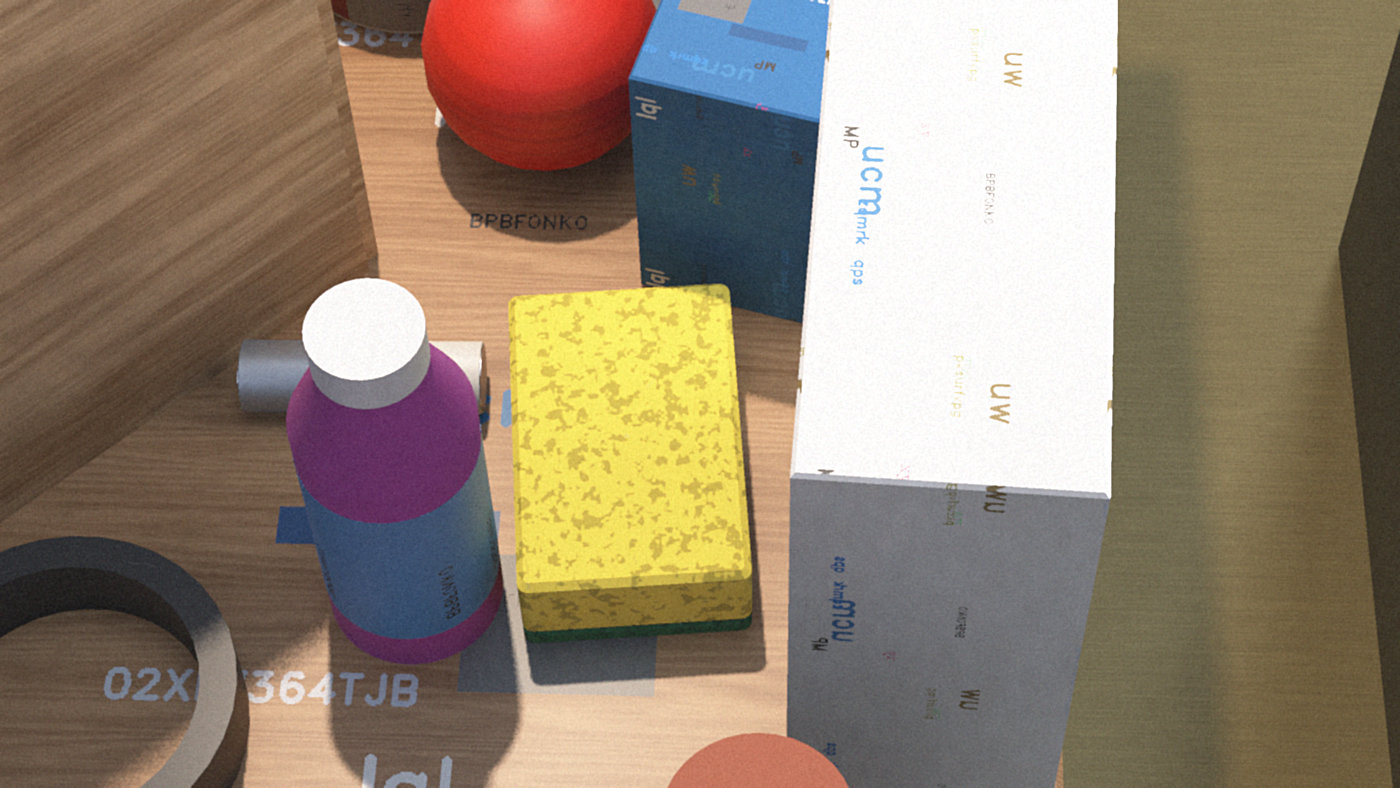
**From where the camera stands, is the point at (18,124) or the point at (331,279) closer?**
point at (18,124)

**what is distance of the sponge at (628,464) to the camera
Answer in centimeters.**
80.4

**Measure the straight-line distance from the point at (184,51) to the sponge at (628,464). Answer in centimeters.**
16.5

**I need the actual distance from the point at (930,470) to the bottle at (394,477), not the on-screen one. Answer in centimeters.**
27.1

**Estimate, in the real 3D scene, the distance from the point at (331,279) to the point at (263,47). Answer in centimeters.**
11.2

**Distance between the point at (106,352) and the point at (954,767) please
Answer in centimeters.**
33.8

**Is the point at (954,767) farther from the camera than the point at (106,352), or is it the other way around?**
point at (106,352)

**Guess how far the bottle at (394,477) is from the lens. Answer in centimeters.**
72.9

